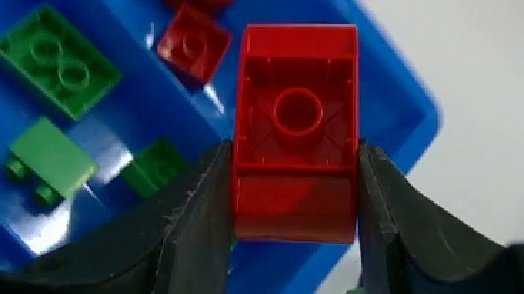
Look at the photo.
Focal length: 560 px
Which side of centre, right or left, is the only one the green brick @ (44, 50) is absent from?
(a) right
(b) left
a
In 'from the camera, the green brick @ (44, 50) is on the ___ of the red lego @ (294, 134)', which option is correct, left or right?
(a) right
(b) left
b
Ranked by vertical place in the image, with rank 1 nearest the top edge, which of the green brick @ (44, 50) or the red lego @ (294, 134) has the lower-numbered rank?
(a) the red lego
(b) the green brick
b
